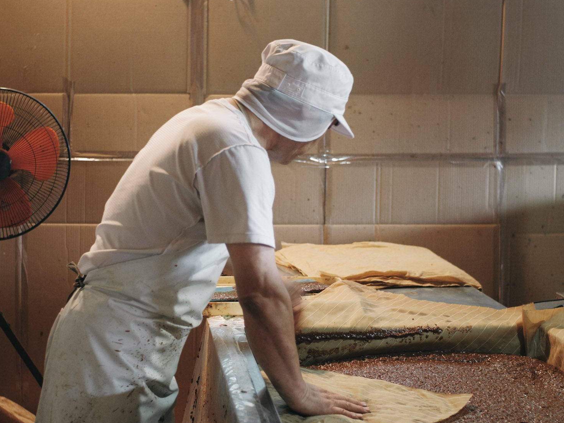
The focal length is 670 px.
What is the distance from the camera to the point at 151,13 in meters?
3.05

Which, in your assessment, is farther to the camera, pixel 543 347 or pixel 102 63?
pixel 102 63

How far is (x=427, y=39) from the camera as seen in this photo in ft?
10.3

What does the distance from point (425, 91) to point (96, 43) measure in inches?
60.4

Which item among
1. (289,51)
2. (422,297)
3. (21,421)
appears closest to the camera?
(289,51)

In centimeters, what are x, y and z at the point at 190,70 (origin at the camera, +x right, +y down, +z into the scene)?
(-42, -65, 308)

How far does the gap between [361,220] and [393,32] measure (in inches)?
34.6

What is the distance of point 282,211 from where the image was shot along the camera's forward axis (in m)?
3.18

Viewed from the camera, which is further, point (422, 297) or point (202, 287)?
point (422, 297)

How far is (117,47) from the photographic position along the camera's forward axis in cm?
305

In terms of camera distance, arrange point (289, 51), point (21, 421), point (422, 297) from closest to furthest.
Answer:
point (289, 51) < point (422, 297) < point (21, 421)

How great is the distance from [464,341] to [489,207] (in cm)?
162

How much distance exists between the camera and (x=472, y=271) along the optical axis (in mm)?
3252

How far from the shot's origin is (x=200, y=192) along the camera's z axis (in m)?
1.41

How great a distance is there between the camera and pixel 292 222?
319 cm

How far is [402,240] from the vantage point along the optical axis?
10.5 feet

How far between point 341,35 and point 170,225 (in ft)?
6.13

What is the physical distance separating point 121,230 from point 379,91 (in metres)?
1.90

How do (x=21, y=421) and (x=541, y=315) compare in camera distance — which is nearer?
(x=541, y=315)

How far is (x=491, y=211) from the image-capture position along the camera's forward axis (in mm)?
3242

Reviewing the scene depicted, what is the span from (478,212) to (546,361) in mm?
1626

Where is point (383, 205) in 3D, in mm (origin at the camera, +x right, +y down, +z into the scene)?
(482, -28, 3194)

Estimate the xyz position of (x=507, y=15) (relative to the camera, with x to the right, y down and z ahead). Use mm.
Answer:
(1039, -903, 3158)
